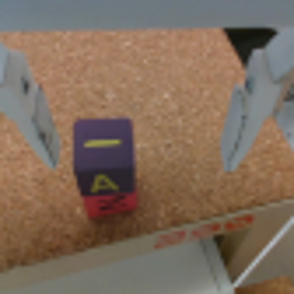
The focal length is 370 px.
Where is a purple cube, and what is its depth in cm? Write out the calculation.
Location: (106, 162)
Edge pixels: (75, 168), (134, 168)
Size in pixels = 134 - 75 = 59 px
True size ≈ 3.2 cm
Depth = focal length × true size / size in pixels = 370 × 3.2 / 59 = 20.1 cm
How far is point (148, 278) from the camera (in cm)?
33.8
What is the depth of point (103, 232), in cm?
25.1
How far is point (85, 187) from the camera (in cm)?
21.6
